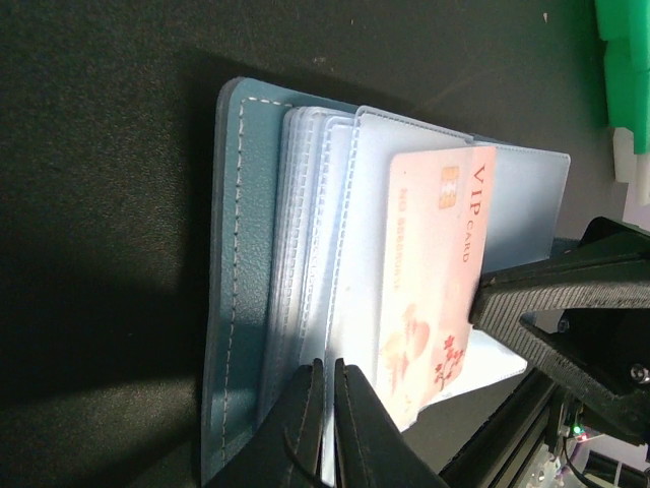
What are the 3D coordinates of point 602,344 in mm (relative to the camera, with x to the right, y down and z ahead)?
(108, 38, 154)

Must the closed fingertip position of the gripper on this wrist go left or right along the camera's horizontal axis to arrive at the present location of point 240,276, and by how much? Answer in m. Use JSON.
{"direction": "left", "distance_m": 0.017}

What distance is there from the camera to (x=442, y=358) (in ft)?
0.43

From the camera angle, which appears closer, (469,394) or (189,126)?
(189,126)

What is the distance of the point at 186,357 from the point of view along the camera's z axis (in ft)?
0.26

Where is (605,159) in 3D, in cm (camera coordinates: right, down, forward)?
(28.1, -8.9, 39.7)

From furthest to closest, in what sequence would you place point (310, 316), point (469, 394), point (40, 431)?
point (469, 394) → point (310, 316) → point (40, 431)

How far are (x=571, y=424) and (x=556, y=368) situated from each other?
1.138 feet

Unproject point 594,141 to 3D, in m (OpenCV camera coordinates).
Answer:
(0.232, -0.091, 0.342)

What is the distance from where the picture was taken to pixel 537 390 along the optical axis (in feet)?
1.11

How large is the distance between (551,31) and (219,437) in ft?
0.82

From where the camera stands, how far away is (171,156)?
70 millimetres

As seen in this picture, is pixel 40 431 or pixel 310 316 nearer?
pixel 40 431

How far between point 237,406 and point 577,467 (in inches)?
19.45

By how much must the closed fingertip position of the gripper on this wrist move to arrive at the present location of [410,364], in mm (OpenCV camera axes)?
(25, 2, 23)

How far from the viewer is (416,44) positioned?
0.397 ft

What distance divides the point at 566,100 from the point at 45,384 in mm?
300

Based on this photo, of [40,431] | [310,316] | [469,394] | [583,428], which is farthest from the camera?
[583,428]

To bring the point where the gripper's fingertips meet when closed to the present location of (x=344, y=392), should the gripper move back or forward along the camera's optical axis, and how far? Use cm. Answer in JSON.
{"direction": "back", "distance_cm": 2.0}

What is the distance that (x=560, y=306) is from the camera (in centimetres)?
13.4

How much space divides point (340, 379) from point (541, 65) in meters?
0.21

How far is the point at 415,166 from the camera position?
100 millimetres

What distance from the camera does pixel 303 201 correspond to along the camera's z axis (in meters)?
0.08

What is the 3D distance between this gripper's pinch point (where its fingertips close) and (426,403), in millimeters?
51

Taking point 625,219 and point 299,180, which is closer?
point 299,180

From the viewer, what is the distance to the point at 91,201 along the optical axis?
61 mm
